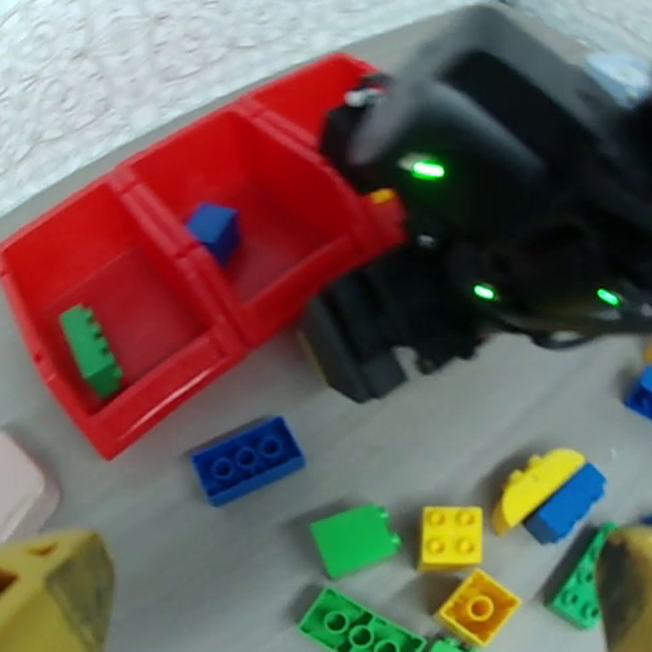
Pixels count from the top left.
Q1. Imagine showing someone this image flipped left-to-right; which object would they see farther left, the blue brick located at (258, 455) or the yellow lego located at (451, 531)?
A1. the yellow lego

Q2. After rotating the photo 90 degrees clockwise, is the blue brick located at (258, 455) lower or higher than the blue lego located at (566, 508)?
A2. higher

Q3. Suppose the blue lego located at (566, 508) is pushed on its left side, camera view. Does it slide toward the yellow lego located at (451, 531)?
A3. no

